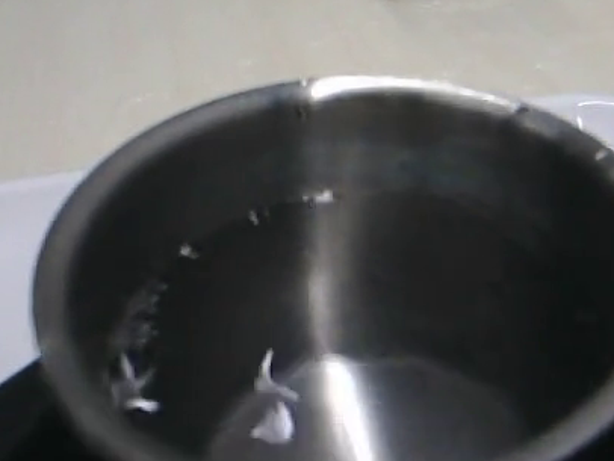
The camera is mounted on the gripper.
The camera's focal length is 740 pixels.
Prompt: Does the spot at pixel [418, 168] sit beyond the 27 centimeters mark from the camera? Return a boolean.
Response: False

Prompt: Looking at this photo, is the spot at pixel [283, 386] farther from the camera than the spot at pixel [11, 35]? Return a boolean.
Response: False

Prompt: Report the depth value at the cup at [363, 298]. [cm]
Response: 14 centimeters

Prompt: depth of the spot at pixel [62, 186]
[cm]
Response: 24 centimeters

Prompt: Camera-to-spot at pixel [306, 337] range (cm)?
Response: 14 centimeters

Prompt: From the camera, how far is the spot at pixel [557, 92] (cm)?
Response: 29 centimeters

